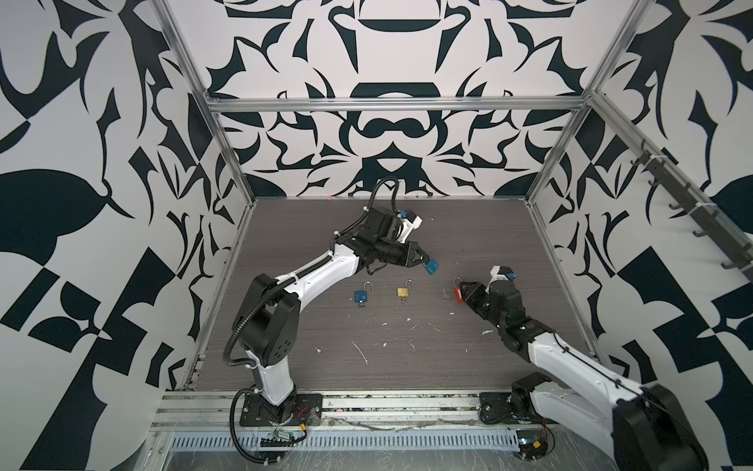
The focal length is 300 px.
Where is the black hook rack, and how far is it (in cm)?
(741, 252), 51.2 cm
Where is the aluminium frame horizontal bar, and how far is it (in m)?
(568, 103), 0.965 m
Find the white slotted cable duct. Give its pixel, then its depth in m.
(348, 440), 0.716 m
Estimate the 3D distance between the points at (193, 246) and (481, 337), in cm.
91.5
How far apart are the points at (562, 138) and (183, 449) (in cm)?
143.9
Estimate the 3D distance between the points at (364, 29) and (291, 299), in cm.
73.6
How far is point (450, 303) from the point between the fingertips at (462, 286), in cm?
9.5
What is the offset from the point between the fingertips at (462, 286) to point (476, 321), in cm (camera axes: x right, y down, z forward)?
5.2, 11.3, 3.0
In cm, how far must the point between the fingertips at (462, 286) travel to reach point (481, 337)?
16.3
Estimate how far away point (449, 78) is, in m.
0.910
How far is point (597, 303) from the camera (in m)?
0.918
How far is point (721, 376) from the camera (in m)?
0.588
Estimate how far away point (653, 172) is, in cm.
69.9
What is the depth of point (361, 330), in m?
0.897
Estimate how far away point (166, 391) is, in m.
0.787
